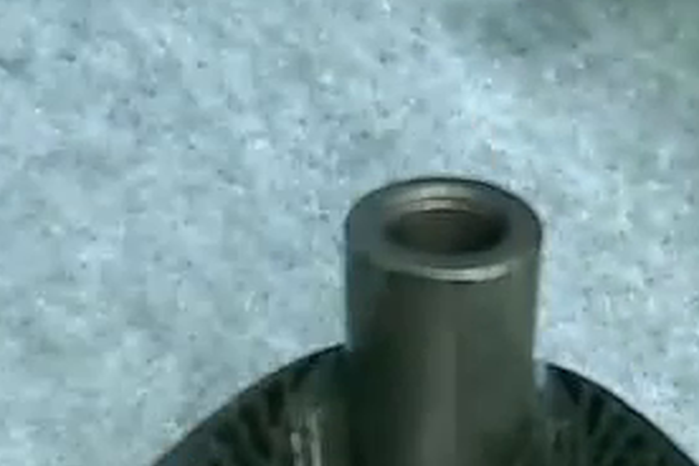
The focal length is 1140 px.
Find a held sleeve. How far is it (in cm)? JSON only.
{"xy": [441, 350], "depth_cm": 10.5}
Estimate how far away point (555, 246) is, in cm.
15.8
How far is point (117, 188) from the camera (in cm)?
15.7
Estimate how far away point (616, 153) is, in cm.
15.3
